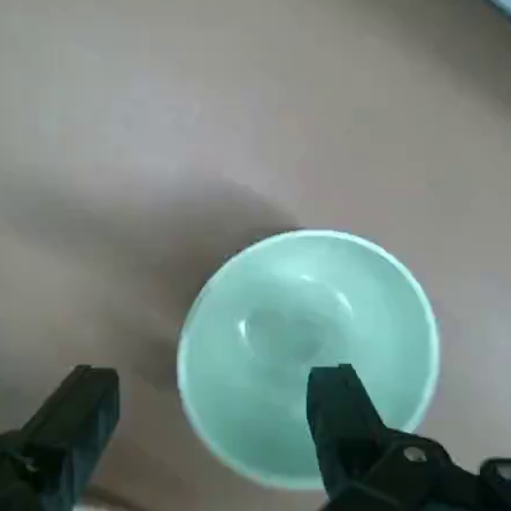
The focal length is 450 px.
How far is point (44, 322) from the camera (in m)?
0.244
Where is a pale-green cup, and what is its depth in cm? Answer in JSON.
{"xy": [306, 299], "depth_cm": 25.2}
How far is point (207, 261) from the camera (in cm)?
25.0
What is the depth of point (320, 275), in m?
0.247
